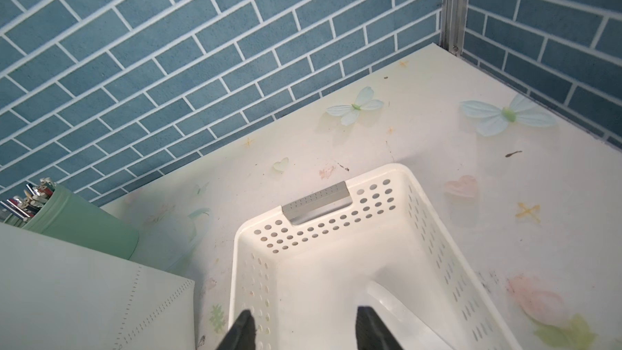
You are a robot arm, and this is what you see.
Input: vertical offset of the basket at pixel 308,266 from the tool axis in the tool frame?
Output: Down 146mm
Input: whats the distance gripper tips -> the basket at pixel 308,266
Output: Around 227mm
